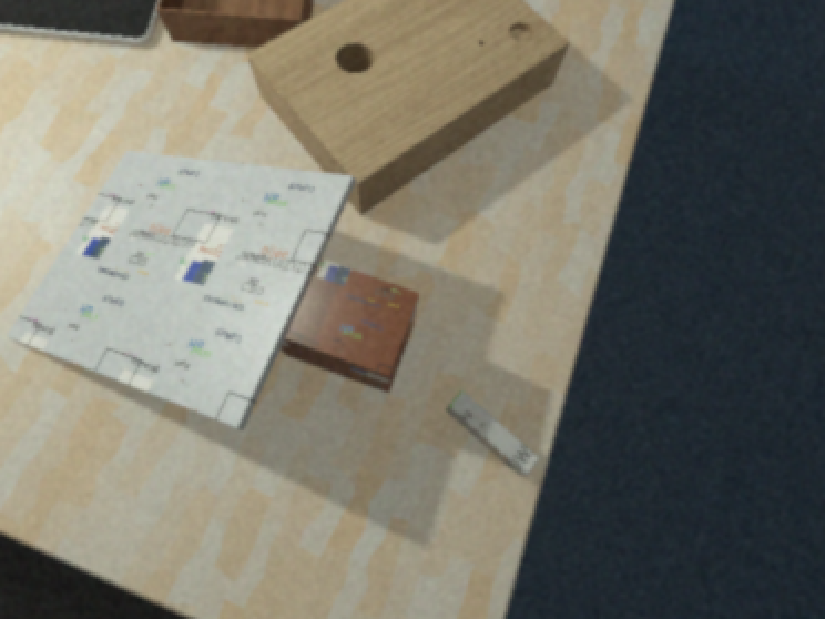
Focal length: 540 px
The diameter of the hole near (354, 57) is 3 cm.
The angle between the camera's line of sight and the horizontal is 74°.
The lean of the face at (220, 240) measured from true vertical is 67°.
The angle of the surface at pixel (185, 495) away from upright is 90°.
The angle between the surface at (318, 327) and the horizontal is 0°.
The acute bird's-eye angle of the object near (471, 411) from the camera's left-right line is 41°.
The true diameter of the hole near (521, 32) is 2 cm.
